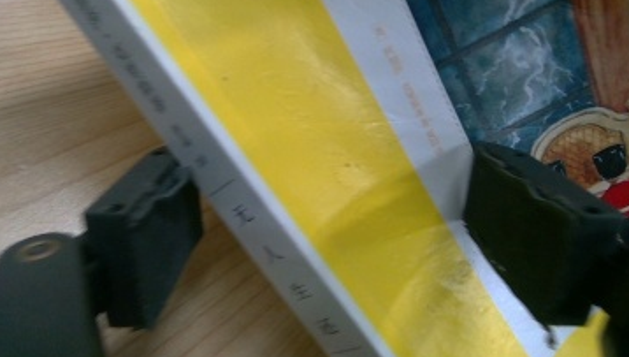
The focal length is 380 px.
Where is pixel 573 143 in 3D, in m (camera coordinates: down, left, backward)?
(-0.011, -0.082, -0.120)

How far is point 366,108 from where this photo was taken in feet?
0.302

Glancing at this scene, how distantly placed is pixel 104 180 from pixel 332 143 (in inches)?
2.88

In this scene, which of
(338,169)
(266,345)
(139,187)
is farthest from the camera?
(266,345)

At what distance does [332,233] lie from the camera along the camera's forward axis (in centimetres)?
8.7

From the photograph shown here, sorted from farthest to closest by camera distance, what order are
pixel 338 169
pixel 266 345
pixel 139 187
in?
pixel 266 345 → pixel 338 169 → pixel 139 187

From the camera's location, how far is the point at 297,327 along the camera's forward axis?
12.1cm

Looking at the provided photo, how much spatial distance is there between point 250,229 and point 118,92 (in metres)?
0.084

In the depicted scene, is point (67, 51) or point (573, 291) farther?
point (67, 51)

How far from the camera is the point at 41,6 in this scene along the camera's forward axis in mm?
131

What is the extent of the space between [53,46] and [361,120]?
0.110 m

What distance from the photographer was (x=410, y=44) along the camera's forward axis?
0.102 meters

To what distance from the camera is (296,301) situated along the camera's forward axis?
0.082 metres

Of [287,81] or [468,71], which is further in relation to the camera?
[468,71]

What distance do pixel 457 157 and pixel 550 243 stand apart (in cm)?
3.5

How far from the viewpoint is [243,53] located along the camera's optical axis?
0.083 metres

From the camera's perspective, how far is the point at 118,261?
6.3 cm

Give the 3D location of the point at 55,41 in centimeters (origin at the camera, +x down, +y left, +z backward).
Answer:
(-4.7, 8.9, -12.7)

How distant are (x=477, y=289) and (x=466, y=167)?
0.104 ft

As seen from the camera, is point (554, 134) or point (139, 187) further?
point (554, 134)

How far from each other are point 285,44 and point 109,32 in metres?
0.036

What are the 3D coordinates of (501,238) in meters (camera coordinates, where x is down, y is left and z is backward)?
(0.014, -0.042, -0.087)

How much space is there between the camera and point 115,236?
0.062 meters
